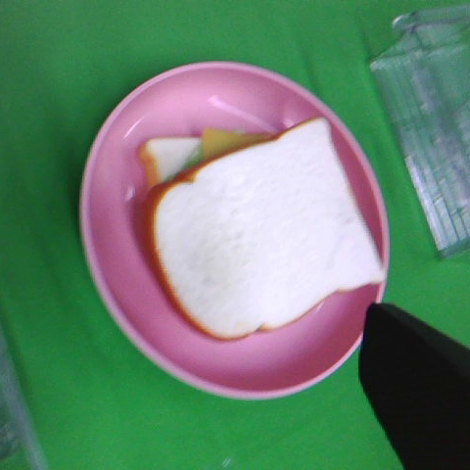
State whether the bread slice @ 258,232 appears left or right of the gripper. With respect to the fingers, the bread slice @ 258,232 is located on the right.
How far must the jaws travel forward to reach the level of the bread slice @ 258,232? Measured along the approach axis, the fingertips are short of the bread slice @ 258,232 by 15.9 cm.
